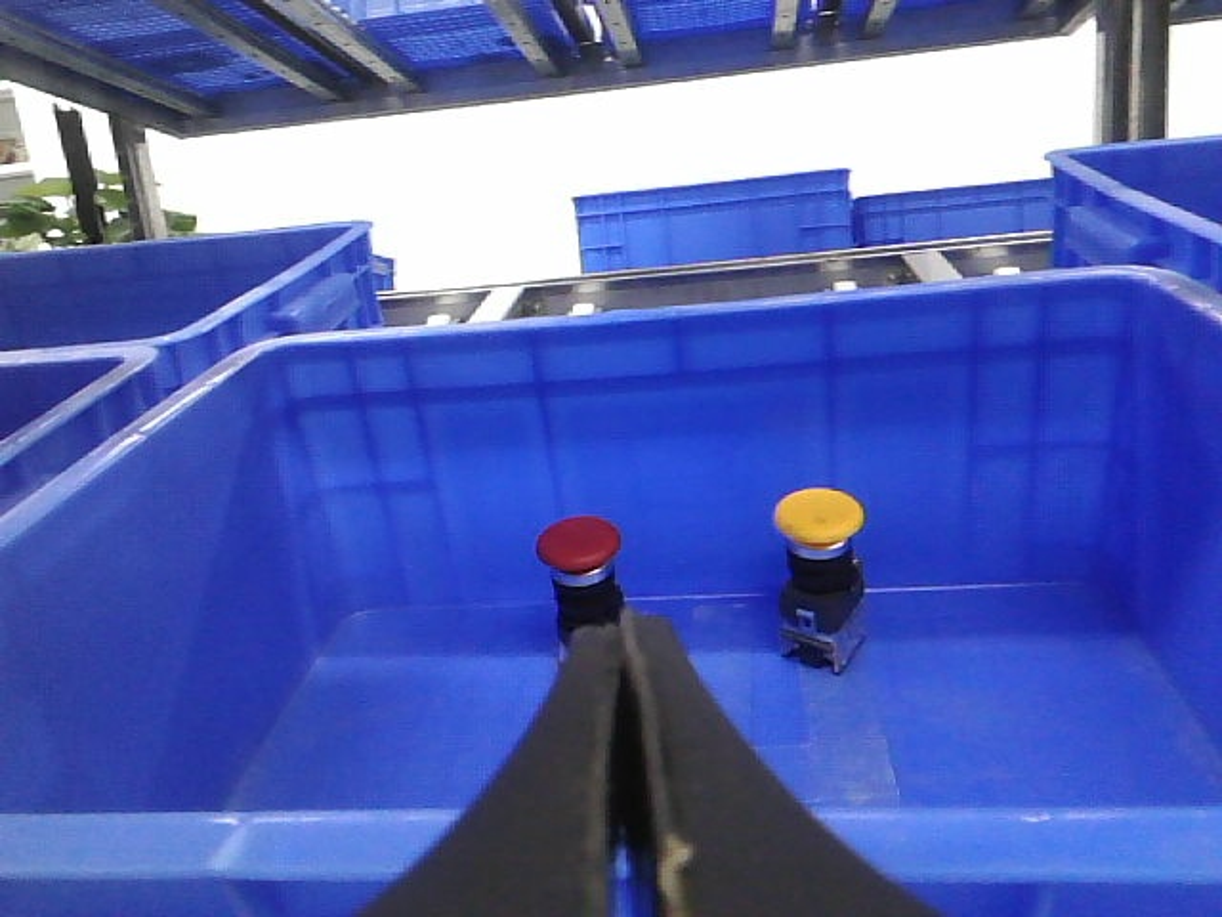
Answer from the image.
### Hey, how wide's the yellow button at pixel (816, 516)? I need it in centimeters.
3.8

### Width of the red button at pixel (579, 543) greater than 5 cm?
no

### The red button at pixel (579, 543) and the blue box at pixel (783, 214): which one is nearer to the camera?
red button

